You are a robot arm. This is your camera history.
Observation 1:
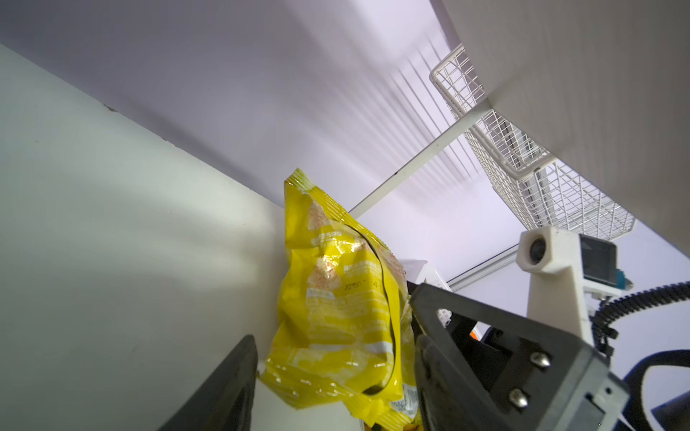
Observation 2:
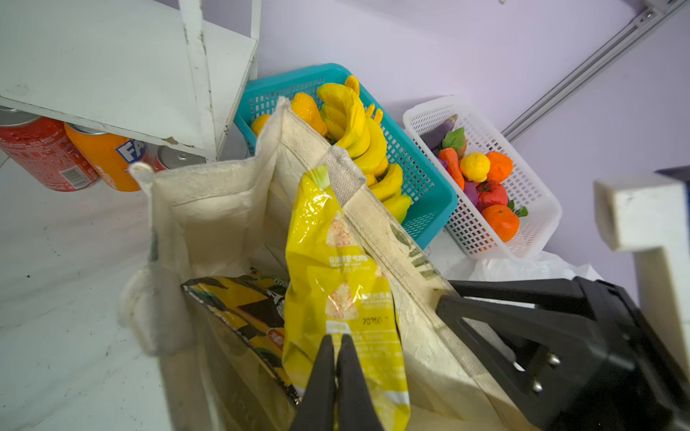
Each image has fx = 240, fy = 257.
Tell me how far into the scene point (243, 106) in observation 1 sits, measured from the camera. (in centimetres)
25.6 cm
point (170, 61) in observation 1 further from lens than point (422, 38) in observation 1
no
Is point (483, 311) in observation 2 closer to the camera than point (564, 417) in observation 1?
no
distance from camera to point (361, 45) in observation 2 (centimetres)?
48.4 cm
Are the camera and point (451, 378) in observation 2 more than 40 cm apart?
no
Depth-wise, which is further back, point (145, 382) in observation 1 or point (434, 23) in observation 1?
point (434, 23) in observation 1
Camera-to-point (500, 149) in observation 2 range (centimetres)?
58.6 cm
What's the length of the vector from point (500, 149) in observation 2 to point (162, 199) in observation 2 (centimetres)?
67.9 cm
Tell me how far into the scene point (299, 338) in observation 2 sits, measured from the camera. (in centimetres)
10.4 cm
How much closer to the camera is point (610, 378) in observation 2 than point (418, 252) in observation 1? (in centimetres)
48.3 cm
